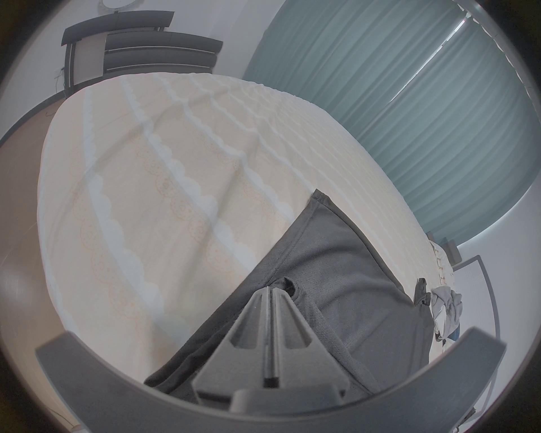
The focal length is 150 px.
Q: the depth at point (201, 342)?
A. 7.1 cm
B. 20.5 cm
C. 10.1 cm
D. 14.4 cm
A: A
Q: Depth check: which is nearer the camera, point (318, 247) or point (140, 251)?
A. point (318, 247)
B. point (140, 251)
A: B
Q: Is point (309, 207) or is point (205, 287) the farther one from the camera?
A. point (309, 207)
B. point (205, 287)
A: A
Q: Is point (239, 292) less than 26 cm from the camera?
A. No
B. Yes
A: B
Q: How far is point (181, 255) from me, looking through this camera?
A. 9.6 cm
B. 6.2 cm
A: A
